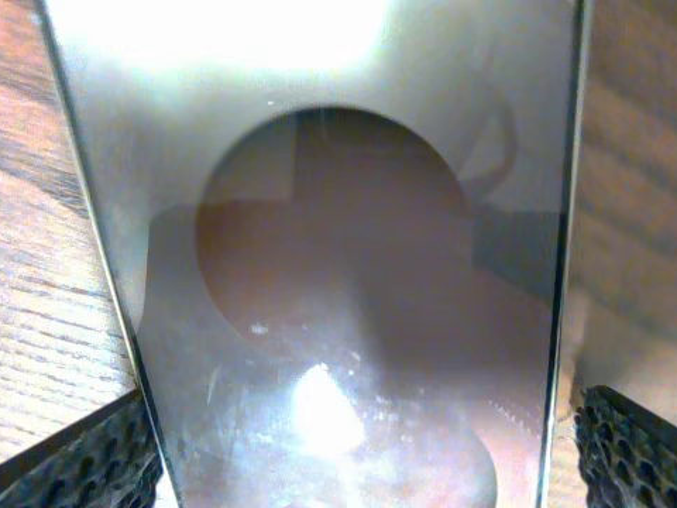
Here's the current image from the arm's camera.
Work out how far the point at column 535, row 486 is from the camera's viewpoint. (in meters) About 0.102 m.
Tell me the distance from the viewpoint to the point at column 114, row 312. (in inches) Approximately 3.6 in.
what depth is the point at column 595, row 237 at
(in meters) It's about 0.083 m away.
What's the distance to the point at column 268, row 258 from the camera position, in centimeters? The depth is 8.4 cm.
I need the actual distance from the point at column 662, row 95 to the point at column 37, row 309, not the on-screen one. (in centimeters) approx 12.0 cm
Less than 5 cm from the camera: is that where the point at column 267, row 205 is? No.
